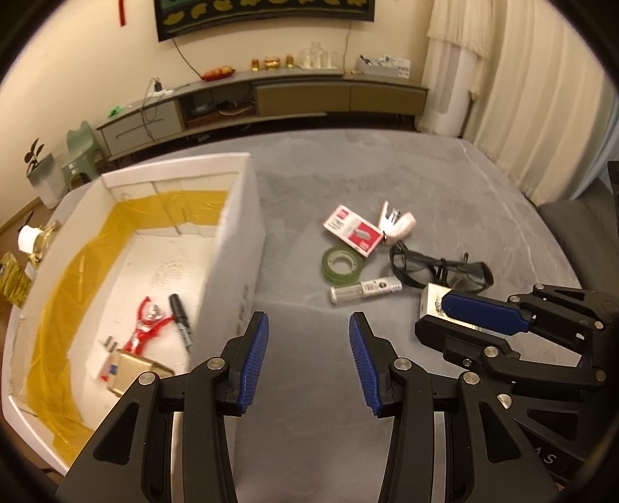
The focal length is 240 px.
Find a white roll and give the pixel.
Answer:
(32, 238)

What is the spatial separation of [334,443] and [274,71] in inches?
68.00

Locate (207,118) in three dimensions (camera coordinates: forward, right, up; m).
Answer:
(1.241, -0.627, 0.881)

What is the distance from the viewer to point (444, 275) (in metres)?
0.252

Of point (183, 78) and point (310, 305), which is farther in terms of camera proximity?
point (183, 78)

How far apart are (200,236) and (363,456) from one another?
32.4cm

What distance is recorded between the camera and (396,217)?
0.300m

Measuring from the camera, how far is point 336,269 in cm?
27.7

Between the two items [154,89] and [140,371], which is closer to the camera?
[140,371]

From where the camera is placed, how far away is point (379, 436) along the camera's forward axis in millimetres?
165

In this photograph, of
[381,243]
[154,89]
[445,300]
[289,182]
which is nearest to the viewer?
[445,300]

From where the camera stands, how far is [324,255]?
27.9 centimetres

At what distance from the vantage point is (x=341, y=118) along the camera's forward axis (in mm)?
1507

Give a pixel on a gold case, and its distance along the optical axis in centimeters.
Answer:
(134,370), 15.4 centimeters

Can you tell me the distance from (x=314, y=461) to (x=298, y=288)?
0.600 ft

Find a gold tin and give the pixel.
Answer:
(12, 279)

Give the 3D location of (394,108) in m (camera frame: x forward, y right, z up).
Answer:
(1.327, 0.601, 1.011)

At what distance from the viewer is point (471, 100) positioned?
1.202 metres

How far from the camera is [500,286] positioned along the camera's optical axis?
0.834 feet

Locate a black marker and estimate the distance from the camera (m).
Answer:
(181,315), 0.226 m

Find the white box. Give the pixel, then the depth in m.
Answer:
(236,247), 0.179 m

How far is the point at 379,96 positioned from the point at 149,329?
5.415 ft
